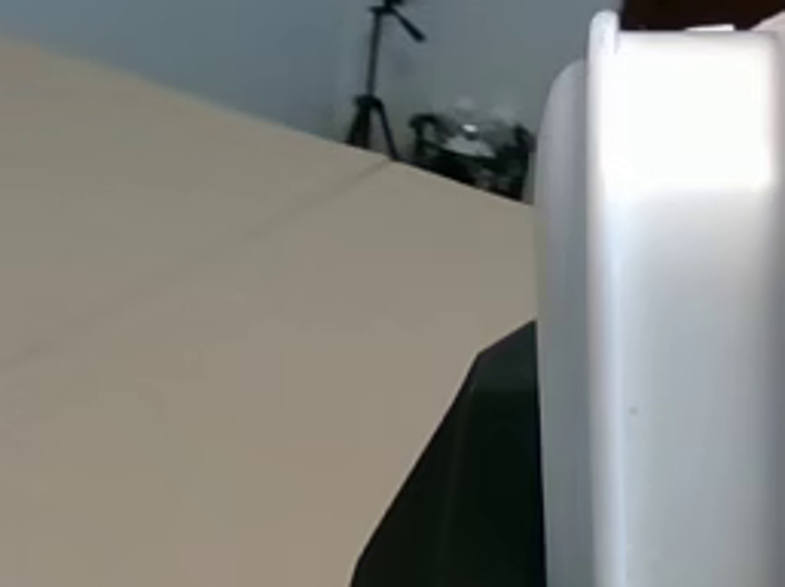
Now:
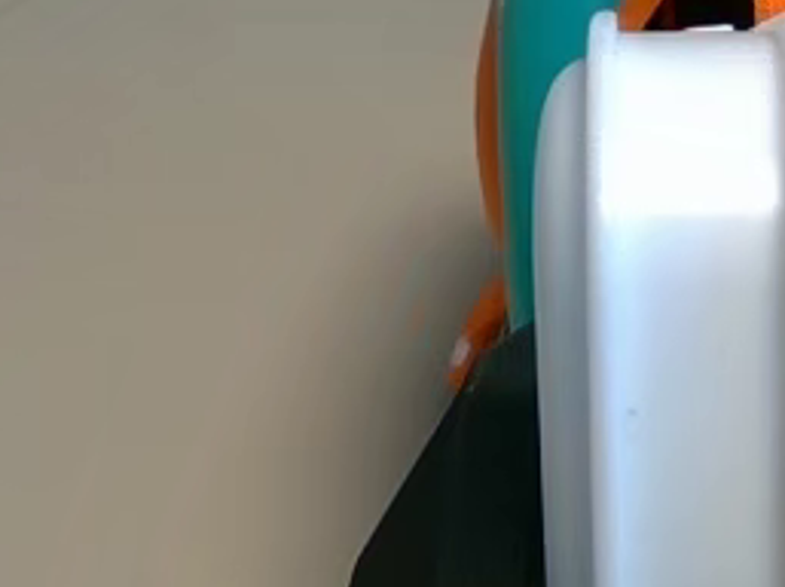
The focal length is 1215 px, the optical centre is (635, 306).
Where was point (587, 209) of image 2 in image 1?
moved
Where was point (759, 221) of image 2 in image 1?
moved
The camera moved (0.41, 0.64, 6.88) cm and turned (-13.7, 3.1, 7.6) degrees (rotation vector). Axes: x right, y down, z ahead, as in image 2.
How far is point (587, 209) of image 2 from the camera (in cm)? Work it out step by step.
Match in image 1: it moved, so can't triangulate
Estimated depth ≈ 7.4 cm
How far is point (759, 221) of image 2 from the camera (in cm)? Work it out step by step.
Match in image 1: it moved, so can't triangulate
Estimated depth ≈ 7.5 cm
